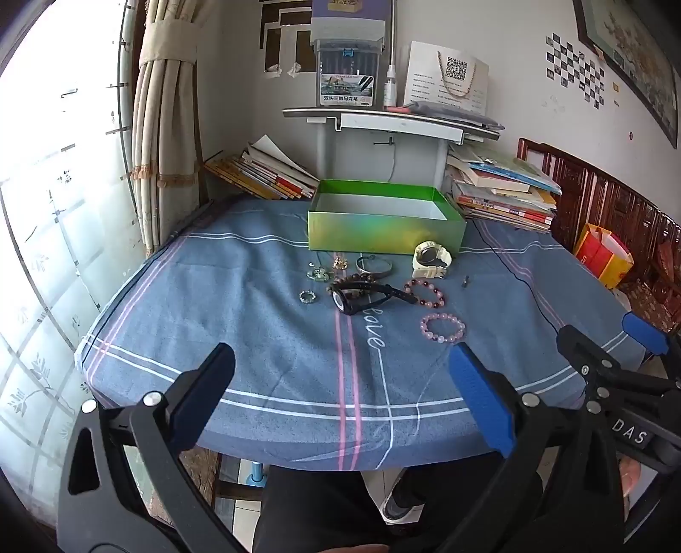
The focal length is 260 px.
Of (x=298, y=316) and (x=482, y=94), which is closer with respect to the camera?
(x=298, y=316)

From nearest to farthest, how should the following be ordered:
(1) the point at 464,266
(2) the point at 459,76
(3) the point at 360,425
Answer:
1. (3) the point at 360,425
2. (1) the point at 464,266
3. (2) the point at 459,76

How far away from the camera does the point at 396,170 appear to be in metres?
0.767

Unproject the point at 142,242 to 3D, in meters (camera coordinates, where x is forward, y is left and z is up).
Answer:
(0.436, 0.416, 0.058)

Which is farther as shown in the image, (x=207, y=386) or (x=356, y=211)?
(x=356, y=211)

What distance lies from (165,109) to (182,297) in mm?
347

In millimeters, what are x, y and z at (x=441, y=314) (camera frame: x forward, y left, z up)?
(332, -137, -59)

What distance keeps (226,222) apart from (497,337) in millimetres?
568

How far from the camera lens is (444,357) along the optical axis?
0.277 m

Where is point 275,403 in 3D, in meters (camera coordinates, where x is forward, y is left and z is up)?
(0.227, 0.063, -0.130)

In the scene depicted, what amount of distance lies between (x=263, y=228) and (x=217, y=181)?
0.884 ft

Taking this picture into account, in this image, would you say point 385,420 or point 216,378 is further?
point 385,420

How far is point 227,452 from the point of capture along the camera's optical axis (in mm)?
207

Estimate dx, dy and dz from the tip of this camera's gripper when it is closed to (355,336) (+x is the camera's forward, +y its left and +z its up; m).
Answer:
(0.174, -0.018, -0.044)

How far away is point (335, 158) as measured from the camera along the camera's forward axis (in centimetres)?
74.4

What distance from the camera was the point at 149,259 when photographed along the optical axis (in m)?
0.422

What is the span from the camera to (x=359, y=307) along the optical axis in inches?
13.14

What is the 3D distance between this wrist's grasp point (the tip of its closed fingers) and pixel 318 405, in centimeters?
13.8

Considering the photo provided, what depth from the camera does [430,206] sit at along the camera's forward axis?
60.0 centimetres

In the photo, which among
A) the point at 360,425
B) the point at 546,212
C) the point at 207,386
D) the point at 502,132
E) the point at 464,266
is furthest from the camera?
the point at 502,132

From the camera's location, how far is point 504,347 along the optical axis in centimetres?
28.3

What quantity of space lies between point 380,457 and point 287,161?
62.1 cm

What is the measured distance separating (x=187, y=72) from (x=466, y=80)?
658 mm

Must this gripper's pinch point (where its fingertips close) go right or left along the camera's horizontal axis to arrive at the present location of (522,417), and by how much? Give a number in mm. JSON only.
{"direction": "right", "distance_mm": 58}

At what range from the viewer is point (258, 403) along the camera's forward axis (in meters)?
0.225

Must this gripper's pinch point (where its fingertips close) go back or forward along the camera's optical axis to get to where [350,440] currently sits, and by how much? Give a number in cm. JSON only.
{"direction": "forward", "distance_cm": 7.1}

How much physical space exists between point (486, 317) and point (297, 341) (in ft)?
0.861
